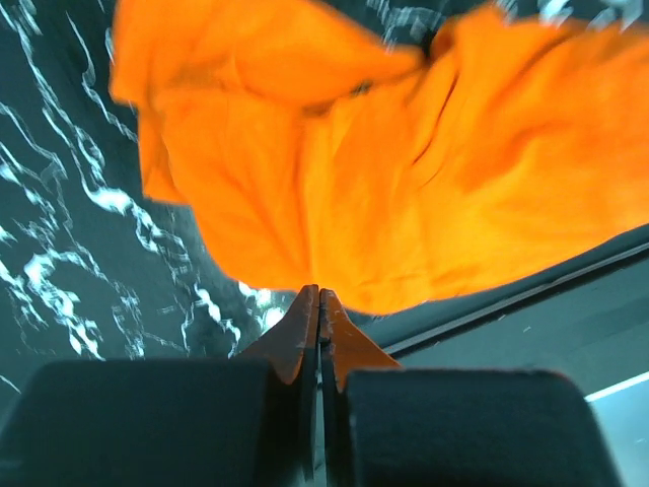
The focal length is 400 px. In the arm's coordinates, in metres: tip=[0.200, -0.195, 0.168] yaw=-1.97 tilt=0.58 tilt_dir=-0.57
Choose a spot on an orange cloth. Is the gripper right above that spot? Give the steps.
Orange cloth: pixel (485, 162)
Where the gripper would land: (304, 228)
Error right in the picture ≈ 0.121 m
Error up in the picture ≈ 0.041 m
Picture right, in the arm's axes = (cos(yaw), sin(yaw)) = (cos(-1.97), sin(-1.97)) = (-0.389, -0.921)
Picture up, in the arm's axes = (-sin(yaw), cos(yaw)) = (0.921, -0.389)
Move = error right × picture right + error up × picture up = 0.121 × (-0.389, -0.921) + 0.041 × (0.921, -0.389) = (-0.009, -0.127) m
Target = tip + move = (0.200, -0.195) + (-0.009, -0.127) = (0.191, -0.322) m
Length of the move = √((-0.009)² + (-0.127)²) = 0.127 m
Lined up (within 0.02 m)? 0.127 ≥ 0.02, so no
